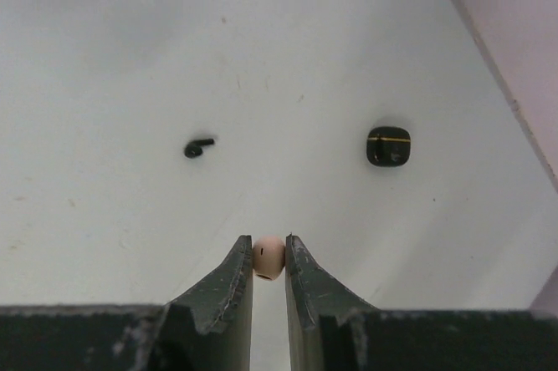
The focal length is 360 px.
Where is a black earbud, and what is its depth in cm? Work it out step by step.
Location: (193, 149)
Edges: (184, 153), (213, 139)
Apparent span = √((213 − 184)² + (153 − 139)²) = 32 px
True span ≈ 3.0 cm
Depth = focal length × true span / apparent span = 360 × 3.0 / 32 = 33.8 cm
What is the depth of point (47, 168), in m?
0.291
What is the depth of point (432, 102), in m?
0.434
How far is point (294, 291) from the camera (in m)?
0.092
